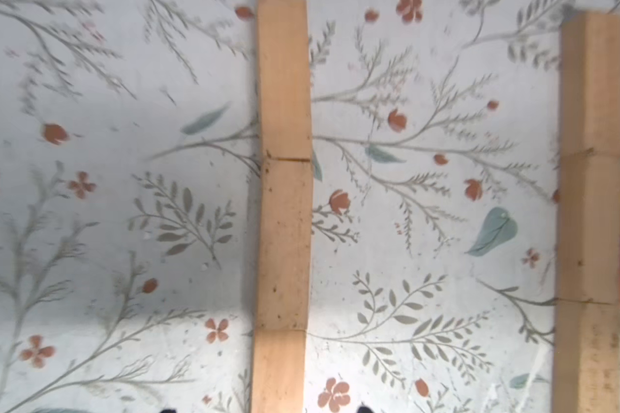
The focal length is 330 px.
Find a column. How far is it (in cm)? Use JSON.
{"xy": [281, 250], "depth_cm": 15.4}
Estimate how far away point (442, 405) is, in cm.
17.4
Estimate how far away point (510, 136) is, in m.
0.185
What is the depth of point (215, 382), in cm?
16.1
